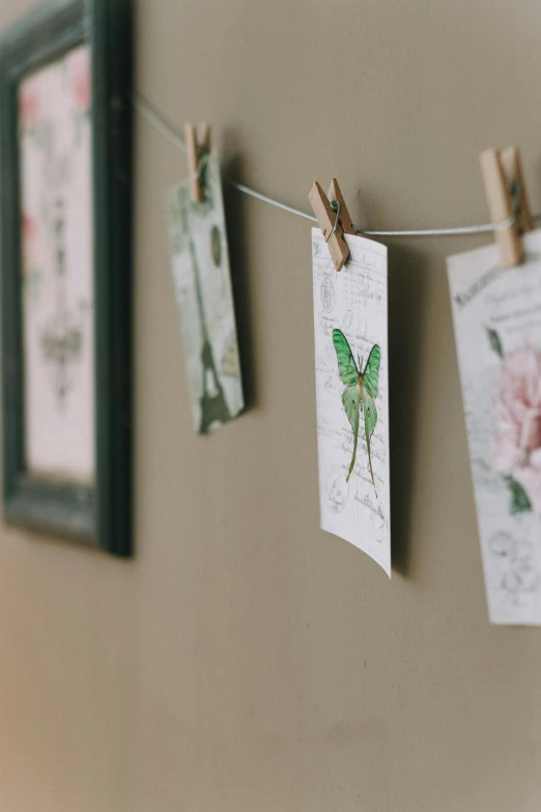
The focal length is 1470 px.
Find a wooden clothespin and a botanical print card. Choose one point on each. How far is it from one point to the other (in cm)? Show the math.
Wooden clothespin: at (507, 201), depth ≈ 55.6 cm
Botanical print card: at (58, 267), depth ≈ 94.0 cm
Offset in the image plane ≈ 22.6 cm
Depth offset = 94.0 - 55.6 = 38.4 cm
Straight-line distance = sqrt(offset in the image plane^2 + depth offset^2) = sqrt(22.6^2 + 38.4^2) = 44.6 cm
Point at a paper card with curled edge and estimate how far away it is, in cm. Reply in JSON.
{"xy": [352, 396], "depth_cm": 64.2}
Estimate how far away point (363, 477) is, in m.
0.641
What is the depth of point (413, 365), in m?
0.626
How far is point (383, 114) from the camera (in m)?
0.639
